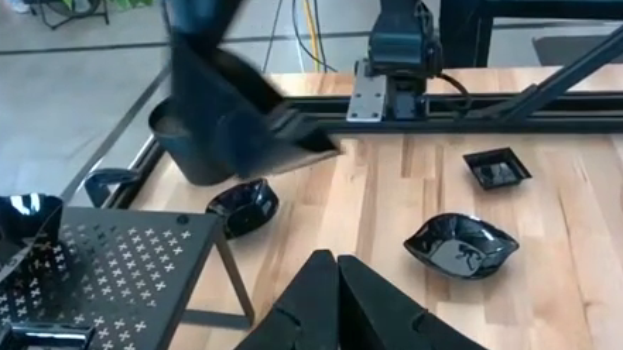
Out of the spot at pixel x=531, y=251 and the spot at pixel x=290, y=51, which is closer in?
The spot at pixel x=531, y=251 is closer.
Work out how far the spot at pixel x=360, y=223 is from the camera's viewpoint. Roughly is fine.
The spot at pixel x=360, y=223 sits about 54 centimeters away.
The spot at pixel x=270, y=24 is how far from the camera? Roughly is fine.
Maybe 316 centimeters.
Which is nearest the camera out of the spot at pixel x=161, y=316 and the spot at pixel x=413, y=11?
Pretty sure it's the spot at pixel x=161, y=316.
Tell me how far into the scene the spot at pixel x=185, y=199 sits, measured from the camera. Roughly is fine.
61 centimeters from the camera.
